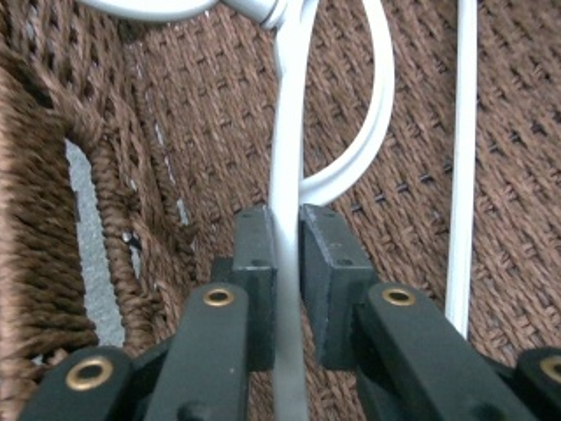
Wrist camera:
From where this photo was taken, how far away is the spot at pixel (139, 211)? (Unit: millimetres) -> 148 millimetres
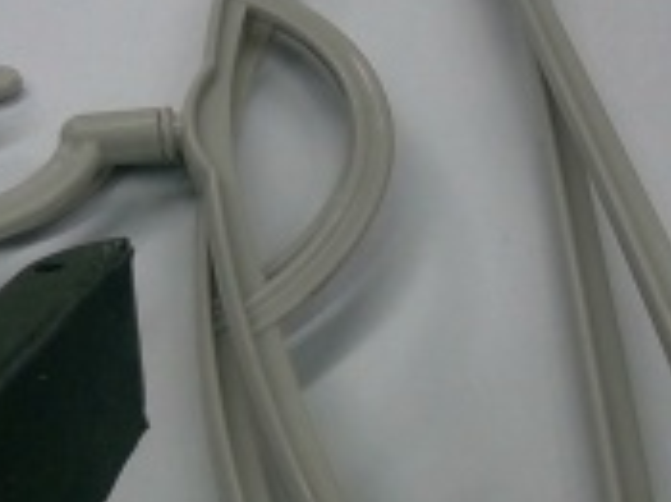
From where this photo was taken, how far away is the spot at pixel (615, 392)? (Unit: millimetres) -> 194 millimetres
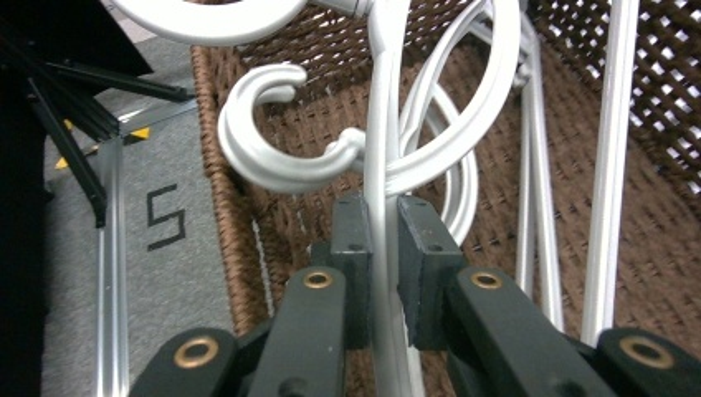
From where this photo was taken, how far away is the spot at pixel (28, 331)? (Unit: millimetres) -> 881 millimetres
